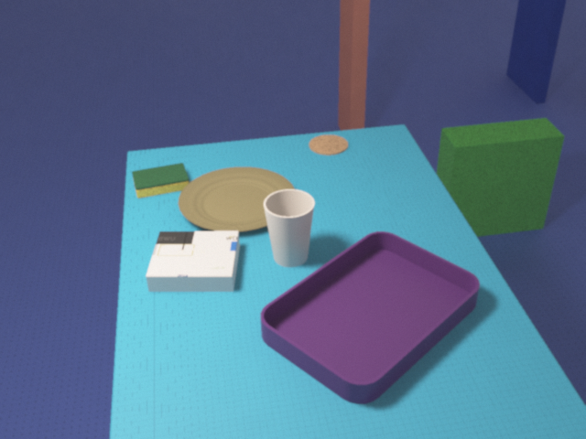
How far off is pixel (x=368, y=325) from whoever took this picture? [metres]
1.06 meters

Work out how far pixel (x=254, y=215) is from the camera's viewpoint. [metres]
1.31 meters

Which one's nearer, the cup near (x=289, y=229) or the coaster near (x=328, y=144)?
the cup

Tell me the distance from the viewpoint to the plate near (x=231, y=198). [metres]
1.36 meters

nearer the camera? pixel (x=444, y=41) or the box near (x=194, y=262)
the box near (x=194, y=262)

